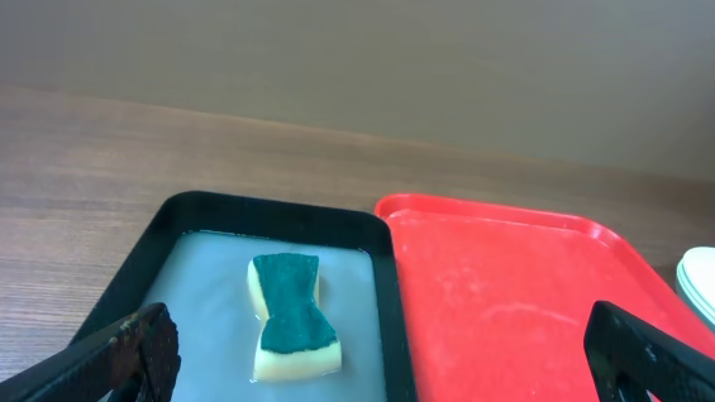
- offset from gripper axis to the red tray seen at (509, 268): right 12.7 cm, down 18.7 cm
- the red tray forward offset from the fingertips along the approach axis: 25.6 cm
